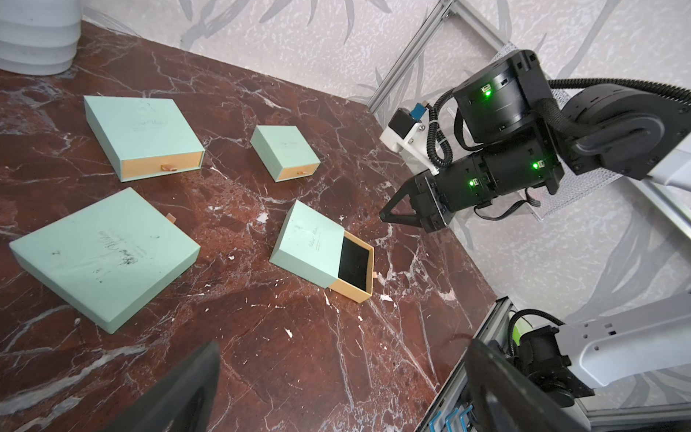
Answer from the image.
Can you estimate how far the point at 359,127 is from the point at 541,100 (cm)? 55.7 cm
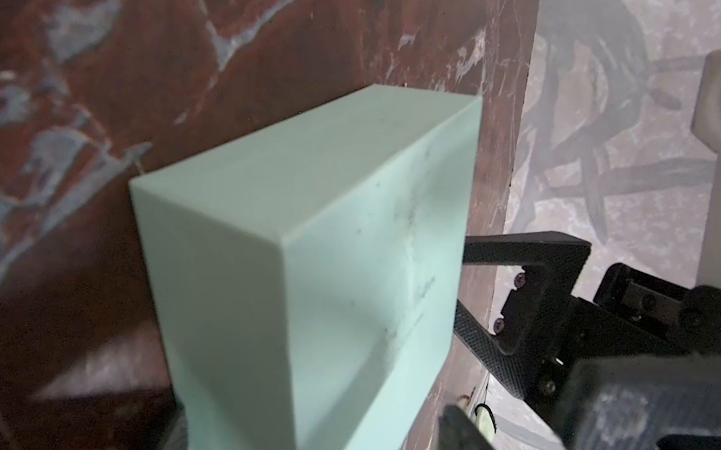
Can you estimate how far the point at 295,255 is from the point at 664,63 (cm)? 45.8 cm
